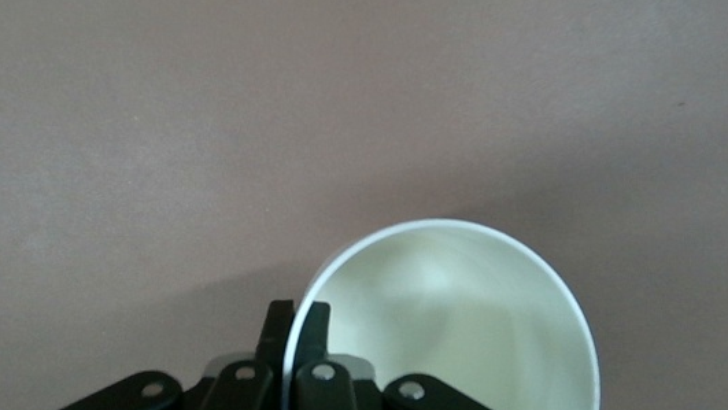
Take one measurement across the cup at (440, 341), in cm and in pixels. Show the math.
True span ≈ 8.4 cm
Edges: (286, 347), (591, 337)
Span in the image = sqrt((591 - 286)^2 + (347 - 337)^2) = 305 px
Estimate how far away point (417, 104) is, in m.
0.275
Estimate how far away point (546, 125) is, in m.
0.275
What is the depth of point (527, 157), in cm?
27.4
